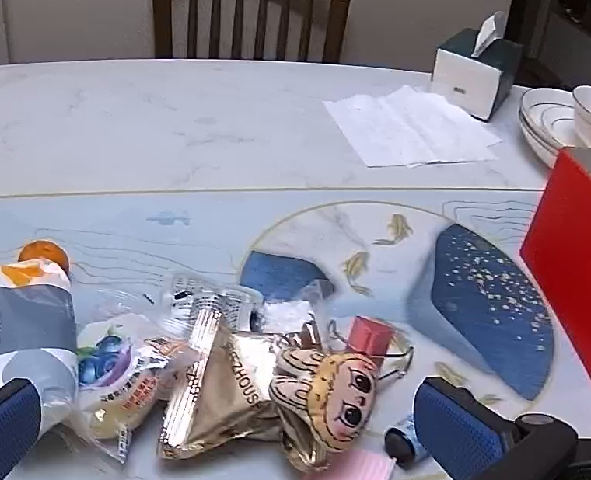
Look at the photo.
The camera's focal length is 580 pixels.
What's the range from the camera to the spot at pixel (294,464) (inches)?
11.6 inches.
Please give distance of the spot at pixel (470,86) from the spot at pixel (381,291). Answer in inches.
14.6 inches.
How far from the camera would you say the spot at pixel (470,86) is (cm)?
68.6 centimeters.
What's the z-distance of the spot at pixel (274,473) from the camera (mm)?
308 millimeters.
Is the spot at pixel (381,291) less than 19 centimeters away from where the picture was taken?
No.
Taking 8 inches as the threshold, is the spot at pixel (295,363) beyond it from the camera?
Yes.
